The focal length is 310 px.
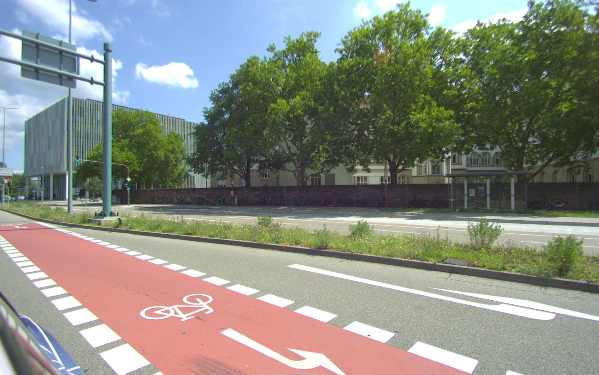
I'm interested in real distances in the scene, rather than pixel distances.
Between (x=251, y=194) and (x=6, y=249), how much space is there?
96.6 ft

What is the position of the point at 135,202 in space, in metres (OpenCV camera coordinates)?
(-26.28, 2.61, 51.28)

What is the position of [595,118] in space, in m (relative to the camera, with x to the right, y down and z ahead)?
(19.52, -4.27, 20.25)

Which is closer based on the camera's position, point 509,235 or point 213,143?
point 509,235

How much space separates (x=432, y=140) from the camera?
2457 centimetres

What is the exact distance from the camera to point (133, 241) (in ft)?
30.3

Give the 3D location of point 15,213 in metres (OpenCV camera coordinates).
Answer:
(-20.32, 1.91, 22.62)

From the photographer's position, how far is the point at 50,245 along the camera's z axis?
888 centimetres

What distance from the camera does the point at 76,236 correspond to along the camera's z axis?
34.6ft

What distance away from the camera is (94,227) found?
39.8ft

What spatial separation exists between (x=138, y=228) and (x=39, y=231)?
4629 mm

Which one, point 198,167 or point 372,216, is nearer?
point 372,216

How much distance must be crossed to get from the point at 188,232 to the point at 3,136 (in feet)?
148

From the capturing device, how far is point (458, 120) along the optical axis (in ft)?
84.6

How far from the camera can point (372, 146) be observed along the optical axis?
26.9 m

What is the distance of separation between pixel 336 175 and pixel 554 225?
30556 millimetres

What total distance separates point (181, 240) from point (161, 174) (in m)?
53.8

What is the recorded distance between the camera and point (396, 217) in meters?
20.1

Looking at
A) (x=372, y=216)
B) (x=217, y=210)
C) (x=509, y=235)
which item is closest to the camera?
(x=509, y=235)

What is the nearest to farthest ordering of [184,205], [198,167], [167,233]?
[167,233] → [198,167] → [184,205]

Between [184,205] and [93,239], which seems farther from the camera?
[184,205]

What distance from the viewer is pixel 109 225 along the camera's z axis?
1262cm

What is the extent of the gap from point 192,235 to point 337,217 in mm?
14327
